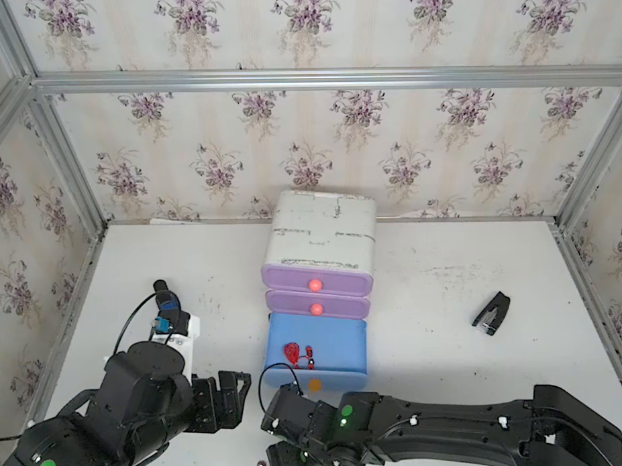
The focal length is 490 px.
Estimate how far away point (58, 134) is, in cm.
103.8
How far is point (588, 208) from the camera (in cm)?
120.3
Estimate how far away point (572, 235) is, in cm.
127.1
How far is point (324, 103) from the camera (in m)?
1.03
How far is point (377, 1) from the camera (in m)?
0.88
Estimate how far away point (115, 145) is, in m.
1.09
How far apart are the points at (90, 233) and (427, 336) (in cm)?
86.8
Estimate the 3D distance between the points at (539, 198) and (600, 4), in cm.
47.0
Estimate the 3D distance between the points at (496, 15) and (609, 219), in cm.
53.3
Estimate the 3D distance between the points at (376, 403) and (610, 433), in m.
0.24
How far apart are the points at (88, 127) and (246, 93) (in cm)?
35.4
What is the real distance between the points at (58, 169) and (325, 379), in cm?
75.2
